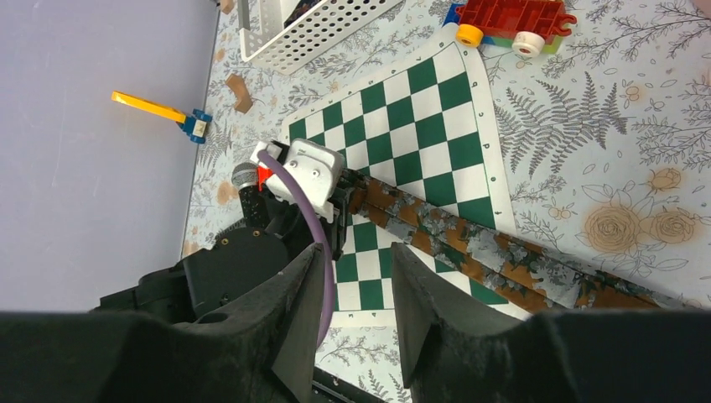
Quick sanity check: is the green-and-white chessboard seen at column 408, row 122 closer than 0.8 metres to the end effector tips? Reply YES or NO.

YES

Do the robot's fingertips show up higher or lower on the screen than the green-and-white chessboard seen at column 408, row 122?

lower

